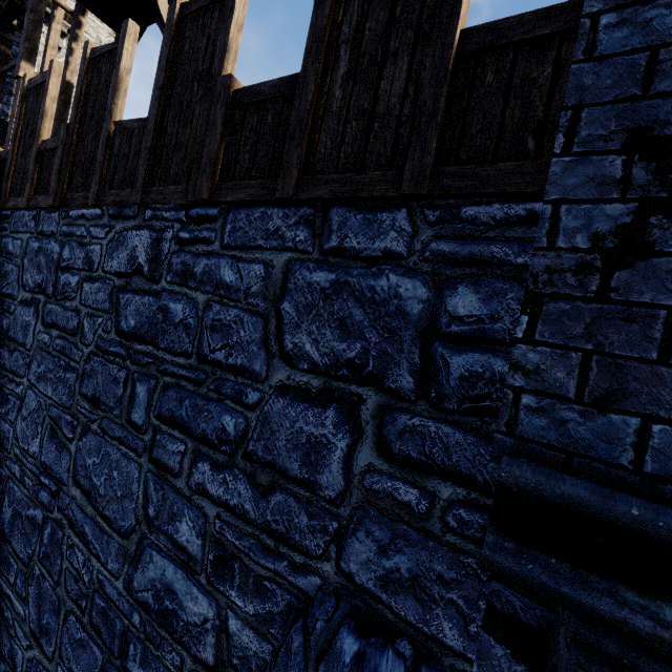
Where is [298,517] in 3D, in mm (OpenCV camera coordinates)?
(-259, 1258, 2334)

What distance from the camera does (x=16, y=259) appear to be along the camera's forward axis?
17.1 ft

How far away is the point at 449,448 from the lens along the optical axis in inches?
74.5

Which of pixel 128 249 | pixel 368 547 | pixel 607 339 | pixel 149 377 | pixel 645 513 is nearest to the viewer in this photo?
pixel 645 513

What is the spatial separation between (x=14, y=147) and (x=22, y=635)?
6994 millimetres

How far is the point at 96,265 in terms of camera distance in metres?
4.00

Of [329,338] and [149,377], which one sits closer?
[329,338]

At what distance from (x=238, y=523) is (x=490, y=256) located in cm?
258

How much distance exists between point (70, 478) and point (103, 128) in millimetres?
4121

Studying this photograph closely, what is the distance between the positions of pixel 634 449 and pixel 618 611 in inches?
22.2

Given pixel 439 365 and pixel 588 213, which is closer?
pixel 588 213

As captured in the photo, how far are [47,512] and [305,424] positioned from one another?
13.0ft

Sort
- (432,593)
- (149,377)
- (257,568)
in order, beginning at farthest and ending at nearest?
1. (149,377)
2. (257,568)
3. (432,593)

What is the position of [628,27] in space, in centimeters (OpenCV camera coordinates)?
(110, -116, 126)

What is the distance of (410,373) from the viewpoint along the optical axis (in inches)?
80.4

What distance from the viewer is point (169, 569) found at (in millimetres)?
2924

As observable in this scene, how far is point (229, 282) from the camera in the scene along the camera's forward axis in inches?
113

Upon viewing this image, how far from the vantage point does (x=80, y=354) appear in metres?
4.00

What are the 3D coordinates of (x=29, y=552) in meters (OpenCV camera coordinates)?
(-3.80, 2.69, 4.18)

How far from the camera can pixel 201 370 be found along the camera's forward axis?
2.95 meters

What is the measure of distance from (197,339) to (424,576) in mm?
2450

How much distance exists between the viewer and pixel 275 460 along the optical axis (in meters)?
2.47

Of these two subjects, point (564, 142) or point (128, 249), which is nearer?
point (564, 142)
